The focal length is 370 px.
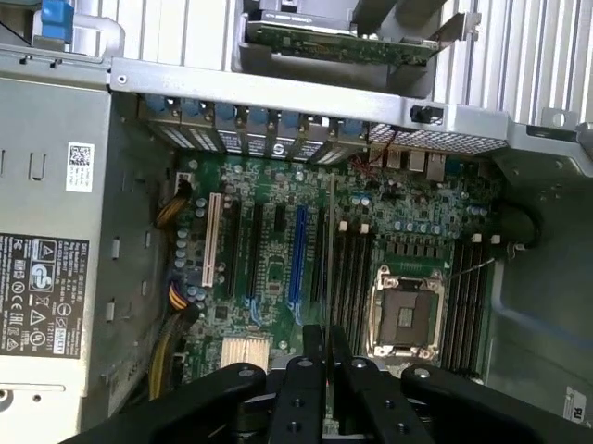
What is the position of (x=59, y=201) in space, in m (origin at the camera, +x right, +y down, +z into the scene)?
(-0.124, -0.013, 0.190)

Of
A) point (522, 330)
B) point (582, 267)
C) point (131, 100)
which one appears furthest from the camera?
point (522, 330)

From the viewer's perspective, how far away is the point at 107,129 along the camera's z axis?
19.2 centimetres

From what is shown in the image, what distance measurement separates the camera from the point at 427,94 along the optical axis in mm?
384

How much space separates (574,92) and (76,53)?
483 millimetres

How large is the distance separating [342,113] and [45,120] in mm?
157

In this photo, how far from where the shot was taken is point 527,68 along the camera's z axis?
39.9 centimetres

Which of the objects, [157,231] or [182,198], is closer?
[182,198]

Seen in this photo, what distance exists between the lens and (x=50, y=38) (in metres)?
0.191

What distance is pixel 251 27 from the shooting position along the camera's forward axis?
0.297 meters

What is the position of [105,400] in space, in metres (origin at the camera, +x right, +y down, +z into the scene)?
(-0.121, 0.111, 0.229)

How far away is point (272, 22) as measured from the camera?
0.285 m

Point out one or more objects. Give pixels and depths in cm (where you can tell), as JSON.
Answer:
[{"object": "ram", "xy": [331, 258]}, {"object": "socket", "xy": [405, 314], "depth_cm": 36.7}]

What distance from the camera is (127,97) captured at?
0.210m

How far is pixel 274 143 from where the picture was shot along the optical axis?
0.278 metres

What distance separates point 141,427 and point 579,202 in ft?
1.088

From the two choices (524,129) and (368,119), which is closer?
(368,119)

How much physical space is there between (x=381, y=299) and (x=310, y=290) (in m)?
0.072
